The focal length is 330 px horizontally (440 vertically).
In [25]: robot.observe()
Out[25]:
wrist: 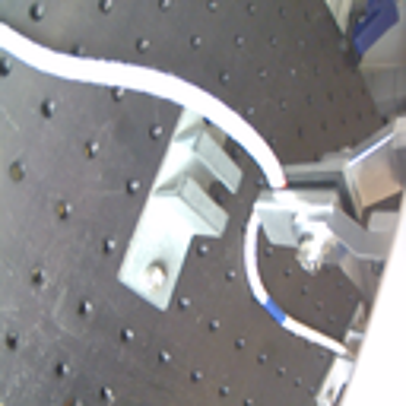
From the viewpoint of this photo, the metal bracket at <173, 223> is 17.1 centimetres away.
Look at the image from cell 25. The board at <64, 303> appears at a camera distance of 14.0 centimetres.
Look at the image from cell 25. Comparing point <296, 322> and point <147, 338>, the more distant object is point <296, 322>.
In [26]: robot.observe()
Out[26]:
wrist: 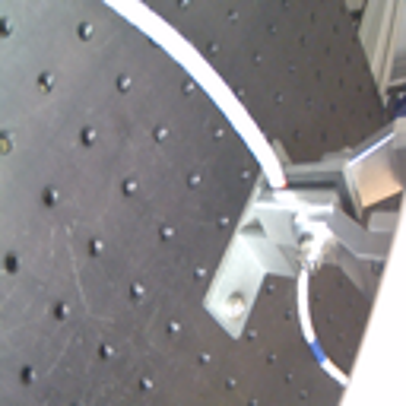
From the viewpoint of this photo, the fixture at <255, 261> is 18.7 centimetres away.
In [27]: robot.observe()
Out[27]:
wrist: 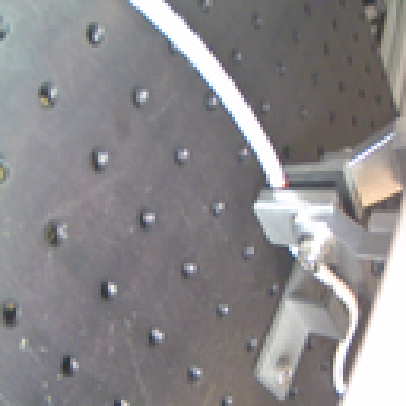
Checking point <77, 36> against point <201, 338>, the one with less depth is point <77, 36>.
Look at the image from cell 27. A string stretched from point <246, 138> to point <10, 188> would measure 10.4 centimetres.
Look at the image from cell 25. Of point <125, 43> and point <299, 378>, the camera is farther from point <299, 378>.
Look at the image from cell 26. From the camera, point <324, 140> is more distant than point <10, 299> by 12.6 centimetres.
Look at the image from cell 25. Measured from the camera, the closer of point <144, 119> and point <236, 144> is point <144, 119>.
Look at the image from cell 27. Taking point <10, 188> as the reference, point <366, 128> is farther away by 14.8 centimetres.
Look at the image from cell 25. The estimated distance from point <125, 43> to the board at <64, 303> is 9.9 centimetres.
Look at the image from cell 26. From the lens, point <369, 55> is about 35.1 centimetres away.
